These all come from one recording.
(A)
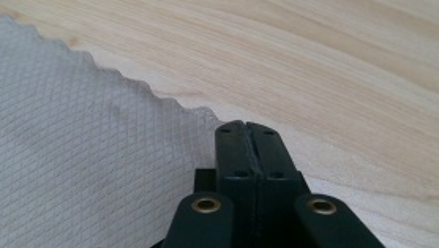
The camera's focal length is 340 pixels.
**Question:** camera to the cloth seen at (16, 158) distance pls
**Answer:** ~9.9 centimetres

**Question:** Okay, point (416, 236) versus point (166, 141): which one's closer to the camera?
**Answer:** point (166, 141)

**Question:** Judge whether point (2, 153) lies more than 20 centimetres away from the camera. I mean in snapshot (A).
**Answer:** no

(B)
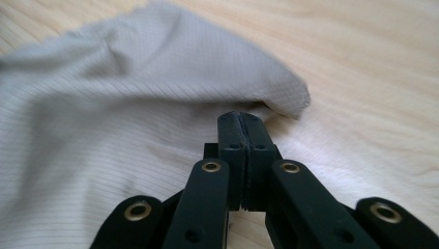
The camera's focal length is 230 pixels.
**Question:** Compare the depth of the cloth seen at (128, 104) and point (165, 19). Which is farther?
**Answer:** point (165, 19)

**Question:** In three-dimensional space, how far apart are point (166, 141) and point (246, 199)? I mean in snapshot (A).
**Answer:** ~3.9 centimetres

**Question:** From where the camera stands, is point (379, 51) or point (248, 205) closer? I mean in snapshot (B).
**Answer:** point (248, 205)

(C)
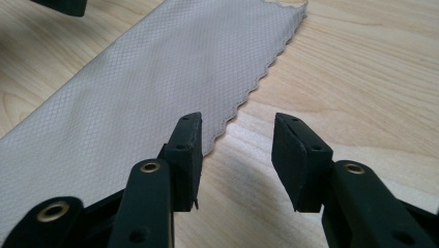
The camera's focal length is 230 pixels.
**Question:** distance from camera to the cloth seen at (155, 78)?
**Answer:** ~16.9 centimetres

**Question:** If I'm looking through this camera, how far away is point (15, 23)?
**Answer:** ~22.4 centimetres

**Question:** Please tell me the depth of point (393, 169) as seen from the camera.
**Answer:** ~12.0 centimetres

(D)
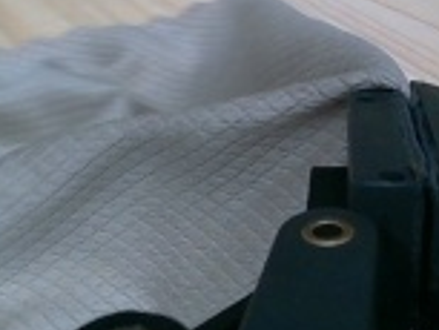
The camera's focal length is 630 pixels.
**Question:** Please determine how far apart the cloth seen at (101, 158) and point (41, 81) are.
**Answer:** ~5.4 centimetres

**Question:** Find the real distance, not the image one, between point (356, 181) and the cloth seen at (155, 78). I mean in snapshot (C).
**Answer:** ~14.6 centimetres

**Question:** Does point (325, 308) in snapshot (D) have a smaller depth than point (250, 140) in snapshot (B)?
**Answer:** yes

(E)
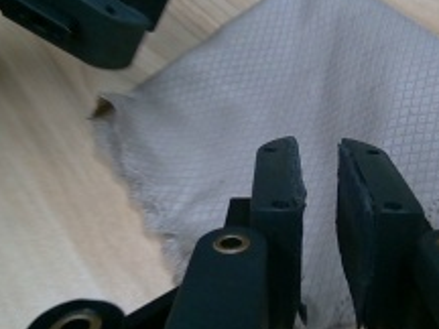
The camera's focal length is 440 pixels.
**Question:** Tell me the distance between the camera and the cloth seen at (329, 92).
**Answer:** ~16.6 centimetres

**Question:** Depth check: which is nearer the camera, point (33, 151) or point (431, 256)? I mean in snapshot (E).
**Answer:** point (431, 256)

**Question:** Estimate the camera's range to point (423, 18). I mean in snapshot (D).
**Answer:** ~21.2 centimetres

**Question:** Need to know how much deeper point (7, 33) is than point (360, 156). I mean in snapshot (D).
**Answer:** ~14.5 centimetres

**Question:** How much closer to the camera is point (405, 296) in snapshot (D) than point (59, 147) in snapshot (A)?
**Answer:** 2.1 centimetres

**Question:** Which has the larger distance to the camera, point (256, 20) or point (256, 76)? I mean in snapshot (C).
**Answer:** point (256, 20)

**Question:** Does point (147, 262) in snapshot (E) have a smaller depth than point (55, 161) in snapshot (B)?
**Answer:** no

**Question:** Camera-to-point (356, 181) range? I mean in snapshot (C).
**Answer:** ~6.1 centimetres

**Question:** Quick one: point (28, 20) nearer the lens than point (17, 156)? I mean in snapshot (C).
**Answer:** no

